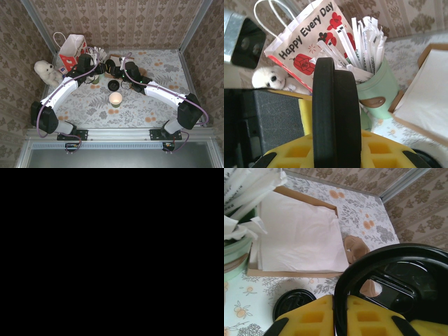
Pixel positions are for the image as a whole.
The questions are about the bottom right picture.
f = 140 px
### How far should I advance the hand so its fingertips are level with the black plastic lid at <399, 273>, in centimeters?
About 1.3 cm.

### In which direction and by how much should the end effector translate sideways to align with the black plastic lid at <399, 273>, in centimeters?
Looks like 4.3 cm right.

